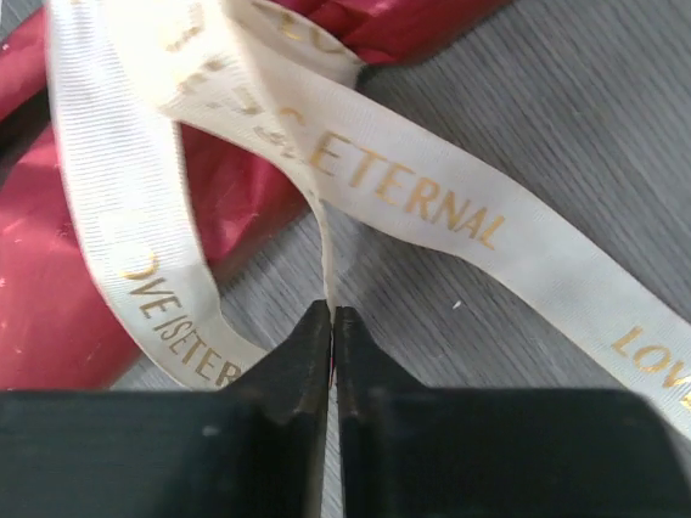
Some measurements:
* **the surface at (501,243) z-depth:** 13.6 cm
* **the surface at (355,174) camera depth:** 11.1 cm
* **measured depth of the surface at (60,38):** 10.0 cm
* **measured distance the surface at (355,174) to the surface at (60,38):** 7.0 cm
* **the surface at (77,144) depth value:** 10.1 cm
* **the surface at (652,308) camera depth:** 13.7 cm
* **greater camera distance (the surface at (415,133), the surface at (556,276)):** the surface at (556,276)
